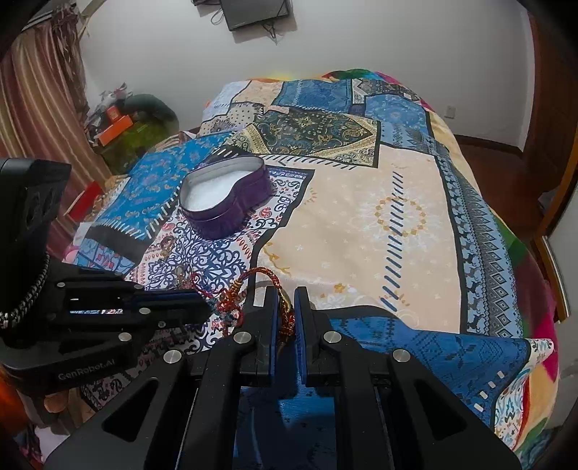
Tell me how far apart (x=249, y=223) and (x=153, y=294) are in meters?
0.112

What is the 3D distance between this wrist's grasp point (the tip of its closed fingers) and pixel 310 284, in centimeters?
1.9

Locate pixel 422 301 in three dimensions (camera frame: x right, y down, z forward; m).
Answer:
(0.104, 0.045, 0.136)

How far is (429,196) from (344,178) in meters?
0.102

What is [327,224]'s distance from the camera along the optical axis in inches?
8.15

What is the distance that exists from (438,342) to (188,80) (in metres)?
1.851

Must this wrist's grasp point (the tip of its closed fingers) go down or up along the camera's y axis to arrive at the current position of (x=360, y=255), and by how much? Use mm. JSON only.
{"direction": "up", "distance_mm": 23}

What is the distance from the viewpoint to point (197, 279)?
174 millimetres

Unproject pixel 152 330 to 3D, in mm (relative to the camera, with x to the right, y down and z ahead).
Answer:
(-73, 52, 104)

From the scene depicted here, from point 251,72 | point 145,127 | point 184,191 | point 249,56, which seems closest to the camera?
point 184,191

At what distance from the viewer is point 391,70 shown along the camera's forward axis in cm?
99.3

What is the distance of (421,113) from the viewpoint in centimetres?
47.8

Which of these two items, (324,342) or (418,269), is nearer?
(324,342)

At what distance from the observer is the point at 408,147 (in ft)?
0.936

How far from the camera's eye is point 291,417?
7.9cm

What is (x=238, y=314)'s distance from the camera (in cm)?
14.5

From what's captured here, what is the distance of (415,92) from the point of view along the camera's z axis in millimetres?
1055

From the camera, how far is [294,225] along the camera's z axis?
0.641ft

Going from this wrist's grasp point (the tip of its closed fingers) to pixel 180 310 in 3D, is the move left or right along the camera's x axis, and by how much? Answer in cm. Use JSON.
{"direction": "left", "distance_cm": 6.6}

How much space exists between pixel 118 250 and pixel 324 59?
1.482 m

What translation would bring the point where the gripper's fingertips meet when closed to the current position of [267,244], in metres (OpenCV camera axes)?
(-0.011, -0.033, 0.038)

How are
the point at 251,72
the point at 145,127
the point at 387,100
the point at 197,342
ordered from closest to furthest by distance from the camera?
the point at 197,342, the point at 387,100, the point at 251,72, the point at 145,127

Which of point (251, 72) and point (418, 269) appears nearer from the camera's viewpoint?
point (418, 269)

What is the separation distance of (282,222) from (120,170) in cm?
187.4

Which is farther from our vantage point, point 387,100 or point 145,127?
point 145,127

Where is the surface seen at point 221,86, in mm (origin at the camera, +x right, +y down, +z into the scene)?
(-422, -1084, 1280)
